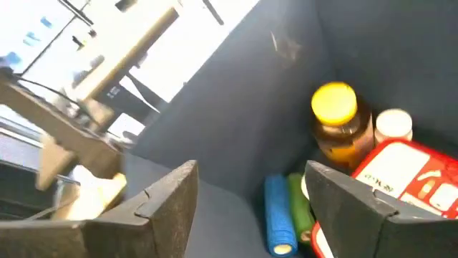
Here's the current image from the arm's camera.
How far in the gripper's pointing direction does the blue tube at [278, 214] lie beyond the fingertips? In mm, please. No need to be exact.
approximately 132 millimetres
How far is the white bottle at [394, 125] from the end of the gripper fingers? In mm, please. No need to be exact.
approximately 246 millimetres
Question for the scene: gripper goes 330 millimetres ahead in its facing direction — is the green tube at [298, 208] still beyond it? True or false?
false
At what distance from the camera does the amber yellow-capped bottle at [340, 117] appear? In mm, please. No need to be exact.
approximately 252 millimetres
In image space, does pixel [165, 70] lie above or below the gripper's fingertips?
above
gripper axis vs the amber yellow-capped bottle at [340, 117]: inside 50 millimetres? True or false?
false
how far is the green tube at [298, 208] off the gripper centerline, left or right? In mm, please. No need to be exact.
right 74 millimetres
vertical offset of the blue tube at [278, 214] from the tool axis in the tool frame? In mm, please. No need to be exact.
down 140 millimetres
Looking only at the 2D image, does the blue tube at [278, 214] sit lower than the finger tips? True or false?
true
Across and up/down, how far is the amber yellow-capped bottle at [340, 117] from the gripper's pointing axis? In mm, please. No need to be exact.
right 105 millimetres and down 21 millimetres
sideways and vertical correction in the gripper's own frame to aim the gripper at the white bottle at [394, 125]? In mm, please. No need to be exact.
right 181 millimetres and down 37 millimetres
